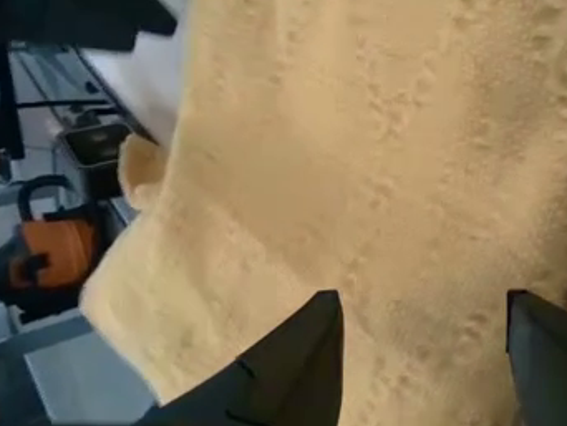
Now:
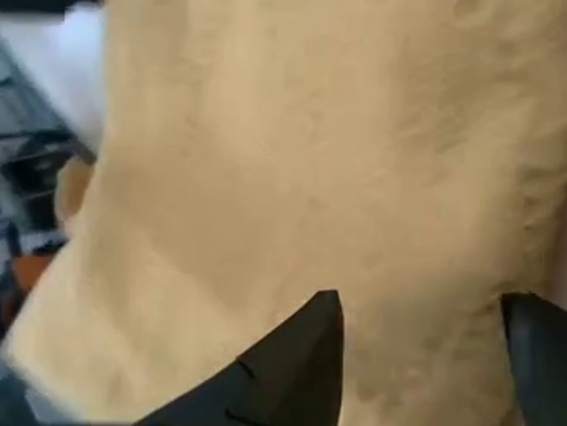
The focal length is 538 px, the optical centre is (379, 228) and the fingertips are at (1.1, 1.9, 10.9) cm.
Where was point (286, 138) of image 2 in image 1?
[358, 134]
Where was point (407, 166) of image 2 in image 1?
[472, 167]
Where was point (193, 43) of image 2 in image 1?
[277, 43]
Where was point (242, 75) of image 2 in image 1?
[320, 76]
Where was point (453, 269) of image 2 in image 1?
[508, 254]
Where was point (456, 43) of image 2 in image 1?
[526, 72]
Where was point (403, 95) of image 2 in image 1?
[475, 108]
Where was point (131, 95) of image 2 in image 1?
[209, 82]
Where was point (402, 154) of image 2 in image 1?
[468, 157]
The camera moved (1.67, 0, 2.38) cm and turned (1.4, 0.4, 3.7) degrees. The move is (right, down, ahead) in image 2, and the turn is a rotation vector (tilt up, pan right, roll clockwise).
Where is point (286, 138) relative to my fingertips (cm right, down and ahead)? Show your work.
Same point in image 1: (358, 134)
Lens distortion: small
Without the rotation = (358, 134) rotated by (-1.4, -0.4, -3.7) degrees = (349, 149)
Parallax in x = 349 - 286 = 63 px
Pixels from centre = 349 - 379 = -30 px
Depth = (focal length * move right - pixels from centre * move ahead) / parallax = (538 * 1.67 - (-30) * 2.38) / 63 = (898.46 - (-71.4)) / 63 = 969.86 / 63 = 15.4 cm
Right of the camera = (x - centre x) * depth / focal length = (286 - 379) * 15.4 / 538 = -2.7 cm
Down from the camera = (y - centre y) * depth / focal length = (138 - 228) * 15.4 / 538 = -2.6 cm
From the fingertips = (right, down, depth) - fingertips = (-2.7, -2.6, 15.4) - (1.1, 1.9, 10.9) = (-3.8, -4.5, 4.5) cm
Is that point where the fingertips would close? no
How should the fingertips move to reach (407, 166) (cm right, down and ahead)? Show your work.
Same point in image 1: (472, 167)
Lens distortion: small
Without the rotation = (472, 167) rotated by (-1.4, -0.4, -3.7) degrees = (464, 175)
Parallax in x = 464 - 407 = 57 px
Pixels from centre = 464 - 379 = 85 px
Depth = (focal length * move right - pixels from centre * move ahead) / parallax = (538 * 1.67 - 85 * 2.38) / 57 = (898.46 - 202.3) / 57 = 696.16 / 57 = 12.2 cm
Right of the camera = (x - centre x) * depth / focal length = (407 - 379) * 12.2 / 538 = 0.6 cm
Down from the camera = (y - centre y) * depth / focal length = (166 - 228) * 12.2 / 538 = -1.4 cm
From the fingertips = (right, down, depth) - fingertips = (0.6, -1.4, 12.2) - (1.1, 1.9, 10.9) = (-0.5, -3.3, 1.3) cm
Is that point where the fingertips would close? no
